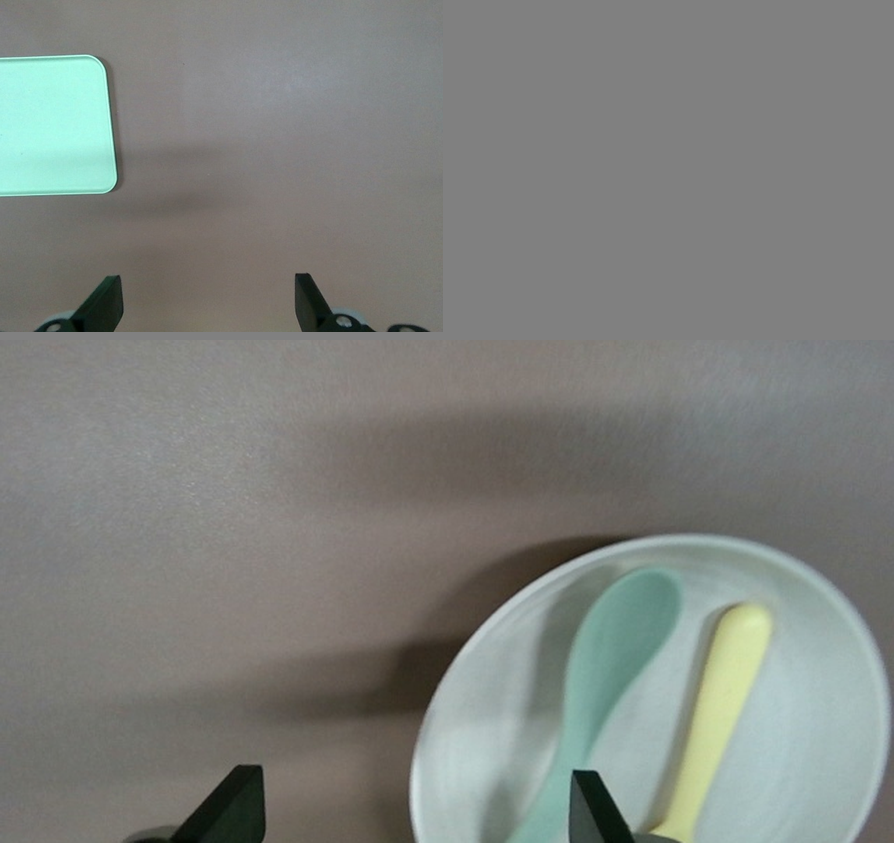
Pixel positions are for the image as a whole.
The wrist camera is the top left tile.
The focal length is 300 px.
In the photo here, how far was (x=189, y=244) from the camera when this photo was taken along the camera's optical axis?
0.620 metres

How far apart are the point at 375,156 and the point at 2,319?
2.916 feet

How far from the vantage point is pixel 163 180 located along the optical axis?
1.957 ft

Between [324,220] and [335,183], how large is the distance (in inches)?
3.18

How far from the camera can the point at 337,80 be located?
0.546m

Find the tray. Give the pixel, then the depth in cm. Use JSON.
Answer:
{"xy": [43, 125], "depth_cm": 58.1}

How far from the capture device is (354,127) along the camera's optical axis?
56.1 centimetres

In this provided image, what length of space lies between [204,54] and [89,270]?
0.511 m

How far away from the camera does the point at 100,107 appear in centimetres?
57.1

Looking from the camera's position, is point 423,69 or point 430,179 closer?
point 423,69

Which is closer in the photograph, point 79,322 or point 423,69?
point 79,322

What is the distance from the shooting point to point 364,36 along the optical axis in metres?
0.530

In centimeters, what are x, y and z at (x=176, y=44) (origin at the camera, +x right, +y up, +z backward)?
(-8.3, 22.4, -54.6)

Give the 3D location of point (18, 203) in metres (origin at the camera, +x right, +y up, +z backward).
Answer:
(-0.424, -0.078, -0.618)

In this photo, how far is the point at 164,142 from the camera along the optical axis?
0.582 meters

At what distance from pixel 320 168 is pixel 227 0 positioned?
35.7 cm

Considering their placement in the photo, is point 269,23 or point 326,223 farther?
point 326,223

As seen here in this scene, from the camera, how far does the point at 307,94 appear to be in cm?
55.3
